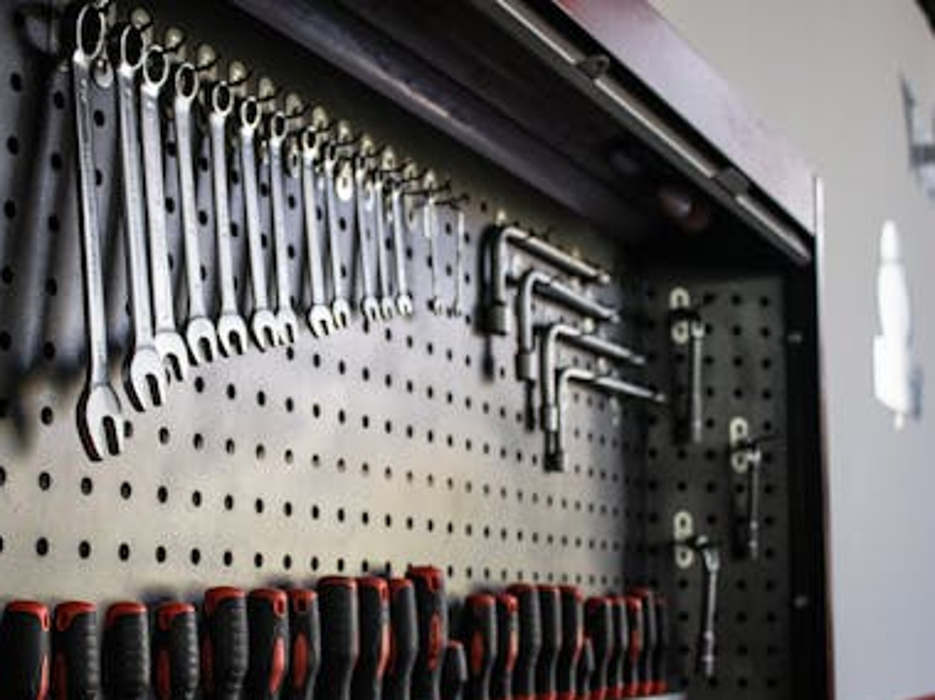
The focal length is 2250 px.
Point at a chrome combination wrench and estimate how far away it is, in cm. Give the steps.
Location: (139, 277)
Edge pixels: (124, 25), (144, 405)
Span in the image = √((144 - 124)² + (405 - 25)²) = 381 px
Physical span ≈ 25.7 cm
Depth = focal length × physical span / span in the image = 2250 × 25.7 / 381 = 151.8 cm
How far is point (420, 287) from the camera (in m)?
1.94
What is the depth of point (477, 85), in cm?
188.4
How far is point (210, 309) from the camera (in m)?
1.64
